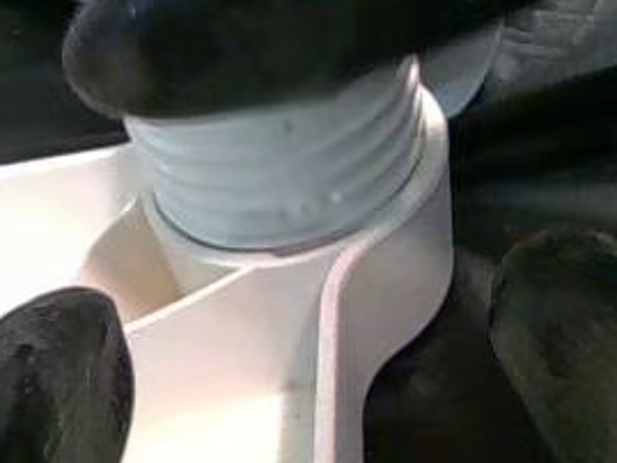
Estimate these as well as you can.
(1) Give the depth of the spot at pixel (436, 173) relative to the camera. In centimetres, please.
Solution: Somewhere near 14.4 cm.
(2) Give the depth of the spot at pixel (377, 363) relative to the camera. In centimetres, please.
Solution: Somewhere near 15.5 cm.
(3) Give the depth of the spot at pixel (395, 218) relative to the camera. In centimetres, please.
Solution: Somewhere near 13.7 cm.
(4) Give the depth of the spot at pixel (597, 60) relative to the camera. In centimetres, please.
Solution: Somewhere near 19.3 cm.
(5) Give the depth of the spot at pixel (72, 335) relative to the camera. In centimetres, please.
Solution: Somewhere near 8.9 cm.
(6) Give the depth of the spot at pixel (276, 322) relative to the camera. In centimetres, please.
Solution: Somewhere near 14.4 cm.
